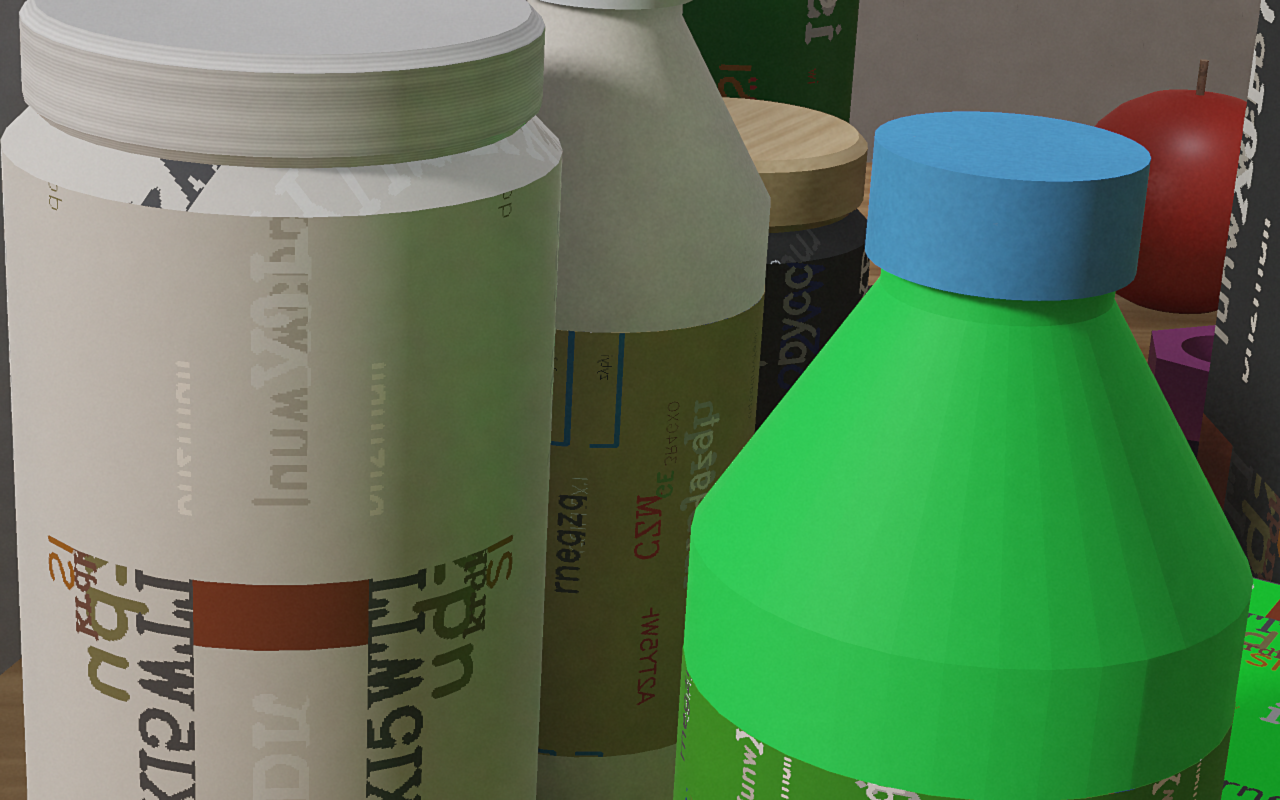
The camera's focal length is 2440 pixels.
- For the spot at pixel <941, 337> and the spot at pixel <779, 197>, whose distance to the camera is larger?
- the spot at pixel <779, 197>
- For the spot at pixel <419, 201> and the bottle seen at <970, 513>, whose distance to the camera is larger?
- the spot at pixel <419, 201>
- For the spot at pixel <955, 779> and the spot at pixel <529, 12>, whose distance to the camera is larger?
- the spot at pixel <529, 12>
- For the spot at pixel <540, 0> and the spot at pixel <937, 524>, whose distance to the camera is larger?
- the spot at pixel <540, 0>
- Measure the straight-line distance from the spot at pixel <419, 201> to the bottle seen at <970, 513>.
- It's about 0.097m.
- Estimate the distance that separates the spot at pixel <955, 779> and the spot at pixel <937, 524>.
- Approximately 0.027m.
